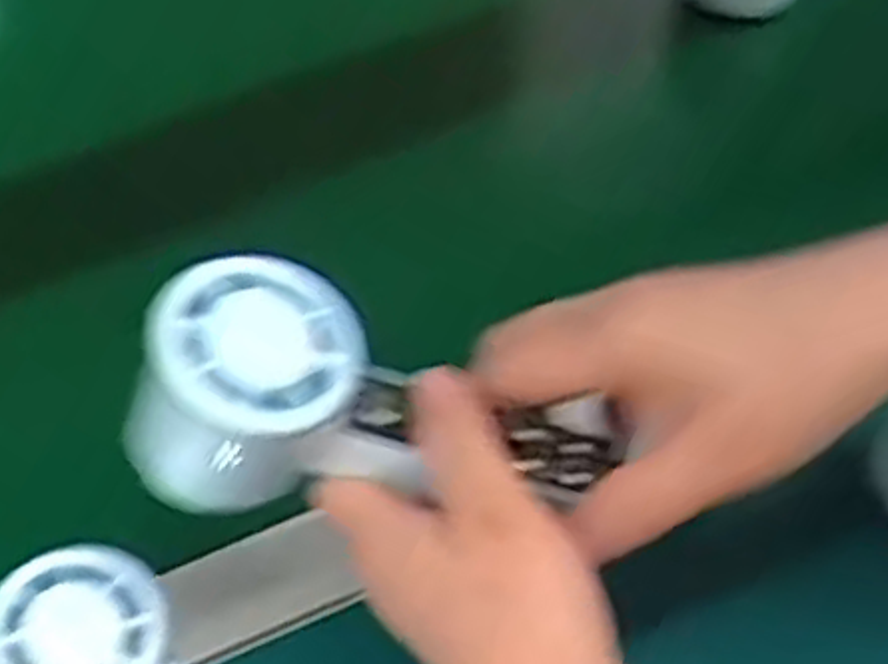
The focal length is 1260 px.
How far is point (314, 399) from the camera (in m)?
0.359
